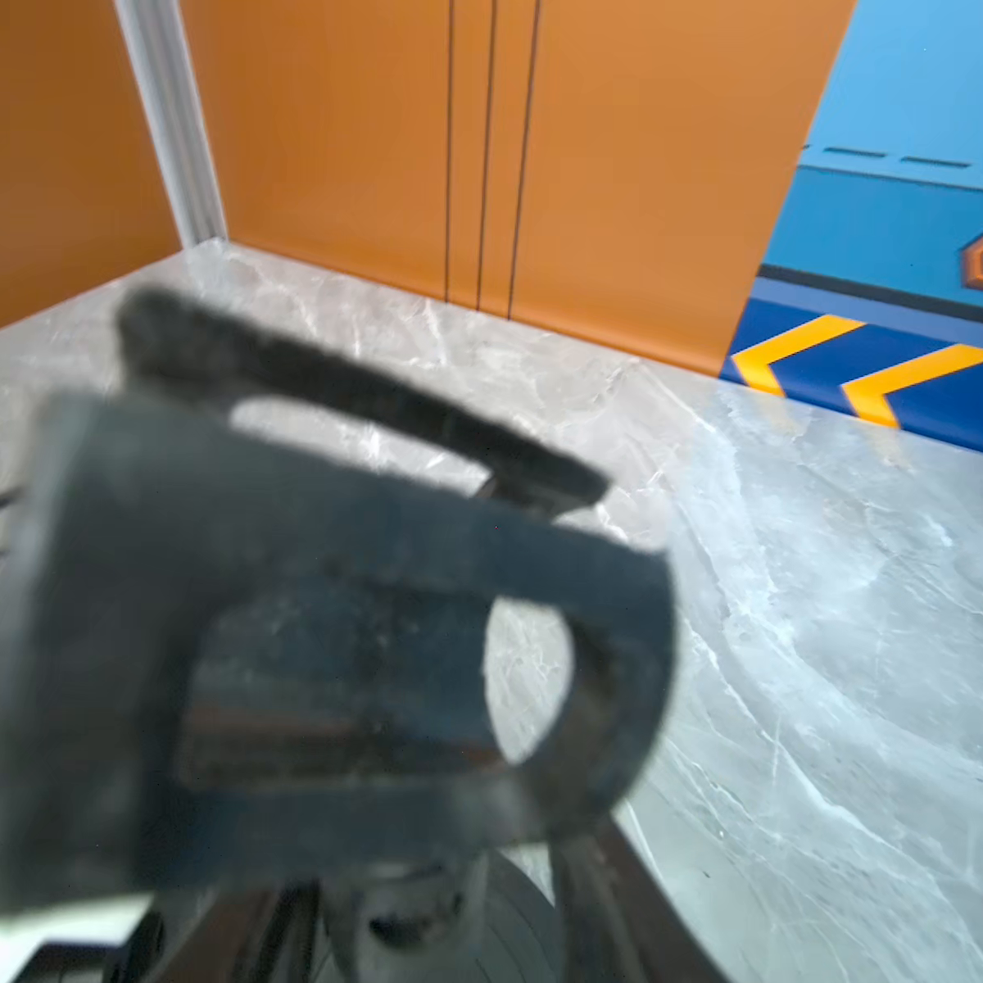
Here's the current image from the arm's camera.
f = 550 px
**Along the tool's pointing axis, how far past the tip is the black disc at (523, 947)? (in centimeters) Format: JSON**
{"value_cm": 3.5}

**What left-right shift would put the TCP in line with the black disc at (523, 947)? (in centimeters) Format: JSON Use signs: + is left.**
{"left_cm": -2.7}

